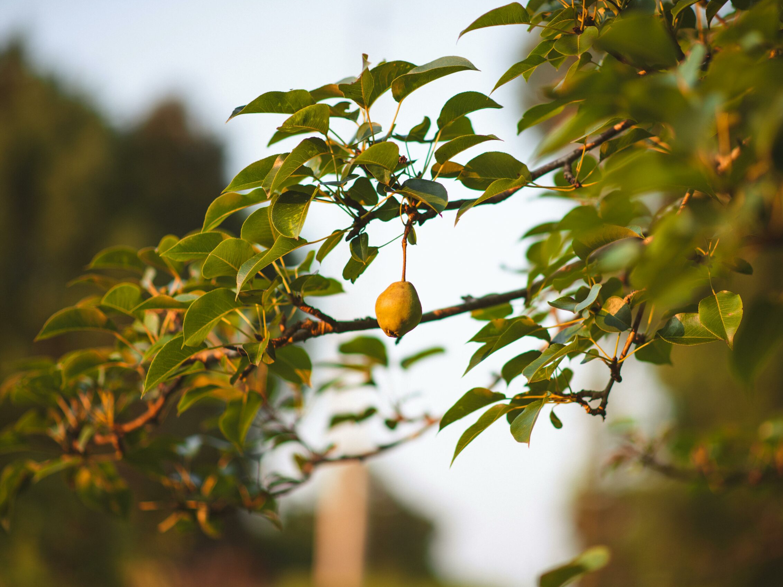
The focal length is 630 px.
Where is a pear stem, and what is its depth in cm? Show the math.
Location: (404, 246)
Edge pixels: (403, 281), (410, 220)
Apparent span = √((410 − 403)² + (281 − 220)²) = 61 px
Real span ≈ 5.1 cm
Depth = focal length × real span ÷ apparent span = 630 × 5.1 ÷ 61 = 52.7 cm
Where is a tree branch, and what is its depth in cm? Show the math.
Location: (511, 192)
Edge pixels: (349, 239), (636, 122)
Apparent span = √((636 − 349)² + (239 − 122)²) = 310 px
Real span ≈ 28.3 cm
Depth = focal length × real span ÷ apparent span = 630 × 28.3 ÷ 310 = 57.5 cm
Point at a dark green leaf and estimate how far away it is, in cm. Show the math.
Location: (275, 103)
Edge pixels: (231, 113), (311, 97)
Apparent span = √((311 − 231)² + (113 − 97)²) = 82 px
Real span ≈ 6.3 cm
Depth = focal length × real span ÷ apparent span = 630 × 6.3 ÷ 82 = 48.4 cm
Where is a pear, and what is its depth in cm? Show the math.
Location: (398, 309)
Edge pixels: (393, 336), (404, 282)
Apparent span = √((404 − 393)² + (336 − 282)²) = 55 px
Real span ≈ 4.7 cm
Depth = focal length × real span ÷ apparent span = 630 × 4.7 ÷ 55 = 53.8 cm
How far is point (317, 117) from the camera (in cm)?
48.0
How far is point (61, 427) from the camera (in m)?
0.800
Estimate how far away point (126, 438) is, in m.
0.795
